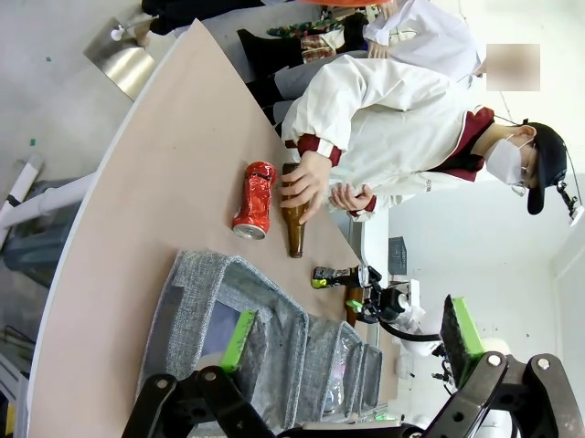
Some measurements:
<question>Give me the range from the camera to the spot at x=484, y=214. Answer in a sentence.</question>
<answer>The spot at x=484, y=214 appears at a camera distance of 101.4 in.</answer>
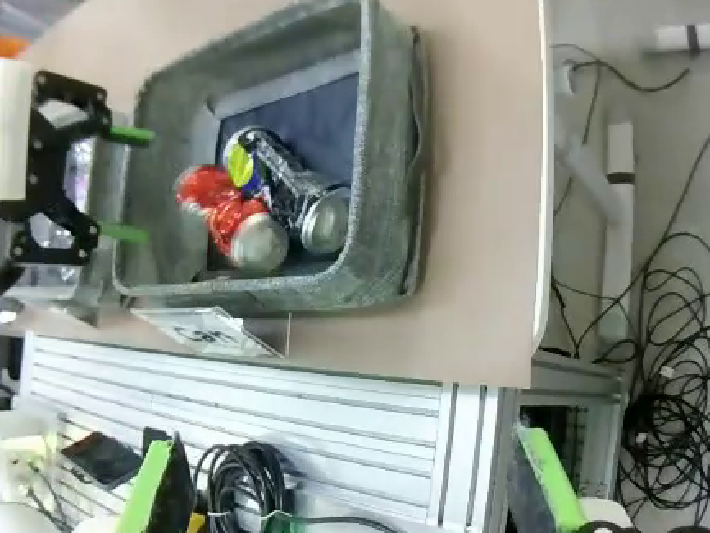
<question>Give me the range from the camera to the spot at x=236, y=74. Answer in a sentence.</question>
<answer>The spot at x=236, y=74 appears at a camera distance of 21.4 in.</answer>
